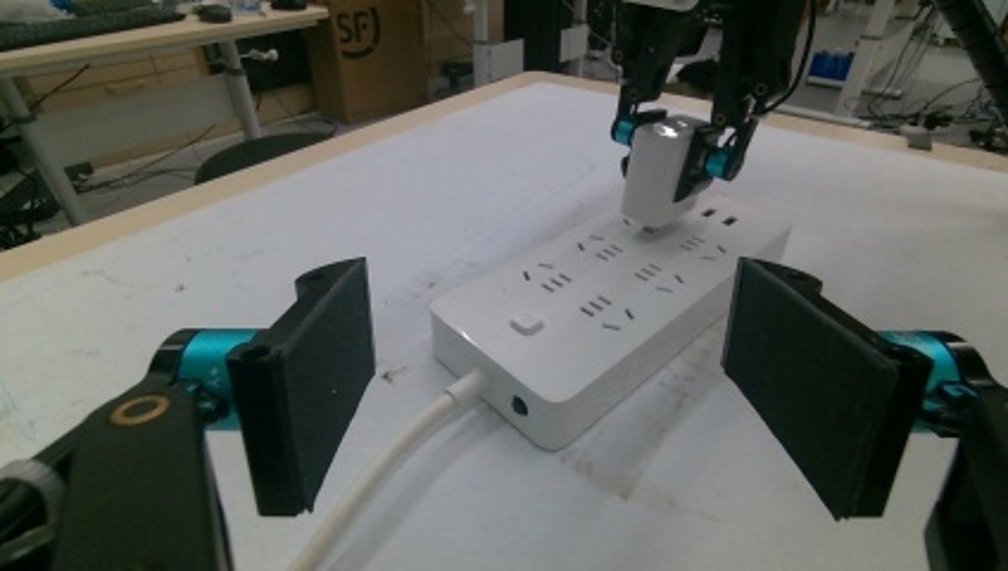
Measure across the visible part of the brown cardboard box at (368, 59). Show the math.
Physical size ≈ 57.9 cm
Edges: (313, 63), (425, 56)
Apparent size = sqrt((425 - 313)^2 + (63 - 56)^2) = 112 px
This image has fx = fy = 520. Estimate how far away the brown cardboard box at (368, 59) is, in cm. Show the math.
Distance from the camera = focal length * physical size / apparent size = 520 * 57.9 / 112 = 268.8 cm
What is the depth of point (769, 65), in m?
0.234
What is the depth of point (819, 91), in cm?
296.5
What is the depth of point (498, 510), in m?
0.192
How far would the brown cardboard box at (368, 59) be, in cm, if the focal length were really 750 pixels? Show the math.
Distance from the camera = focal length * physical size / apparent size = 750 * 57.9 / 112 = 387.7 cm
